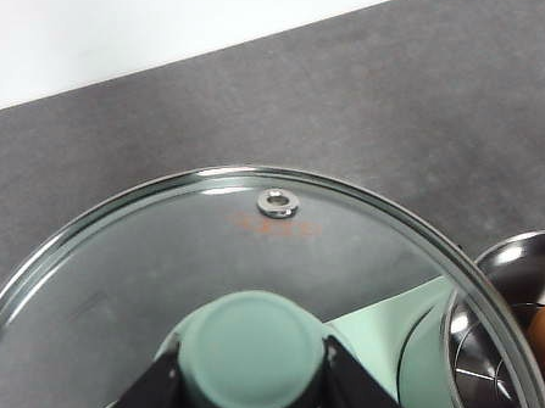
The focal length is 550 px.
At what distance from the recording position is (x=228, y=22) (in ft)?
1.797

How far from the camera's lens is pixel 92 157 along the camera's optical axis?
0.492m

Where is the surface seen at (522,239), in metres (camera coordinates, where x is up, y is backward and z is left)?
(-0.020, -0.316, -0.140)

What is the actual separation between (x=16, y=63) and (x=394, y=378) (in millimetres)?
400

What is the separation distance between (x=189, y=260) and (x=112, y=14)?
1.230 feet

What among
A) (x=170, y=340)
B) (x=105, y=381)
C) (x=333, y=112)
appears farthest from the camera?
(x=333, y=112)

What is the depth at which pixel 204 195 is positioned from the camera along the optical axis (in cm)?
18.1

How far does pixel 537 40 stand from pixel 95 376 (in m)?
0.609

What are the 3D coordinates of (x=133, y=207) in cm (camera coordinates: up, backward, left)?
(-0.1, -17.4, 4.4)

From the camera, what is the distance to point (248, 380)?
0.339 feet

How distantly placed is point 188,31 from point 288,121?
0.422 ft

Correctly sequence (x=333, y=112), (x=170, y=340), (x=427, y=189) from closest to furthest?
(x=170, y=340)
(x=427, y=189)
(x=333, y=112)

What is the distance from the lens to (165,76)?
548 millimetres

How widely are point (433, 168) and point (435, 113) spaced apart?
0.214 feet

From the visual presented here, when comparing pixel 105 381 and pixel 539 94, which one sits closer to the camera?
pixel 105 381

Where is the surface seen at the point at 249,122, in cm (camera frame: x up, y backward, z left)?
(7.7, -52.6, 2.2)

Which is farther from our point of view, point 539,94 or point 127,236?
point 539,94

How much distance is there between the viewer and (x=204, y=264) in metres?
0.173

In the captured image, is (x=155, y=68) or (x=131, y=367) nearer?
(x=131, y=367)

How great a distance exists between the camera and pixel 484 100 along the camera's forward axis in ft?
1.845

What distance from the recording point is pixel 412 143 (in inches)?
20.79

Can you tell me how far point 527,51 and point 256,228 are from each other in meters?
0.529

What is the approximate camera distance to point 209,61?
0.562m
